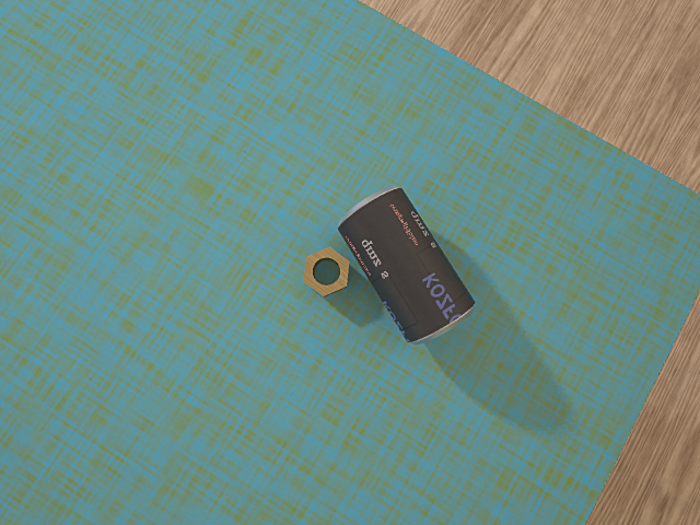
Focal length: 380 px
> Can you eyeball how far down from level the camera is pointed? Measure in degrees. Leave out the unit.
83
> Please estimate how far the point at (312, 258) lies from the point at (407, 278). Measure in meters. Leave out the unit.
0.091
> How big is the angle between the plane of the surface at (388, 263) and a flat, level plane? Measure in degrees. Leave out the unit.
29
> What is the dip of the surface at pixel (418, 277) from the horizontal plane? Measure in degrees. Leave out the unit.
5
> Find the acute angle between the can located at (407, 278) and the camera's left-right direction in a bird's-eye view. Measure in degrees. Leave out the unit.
59
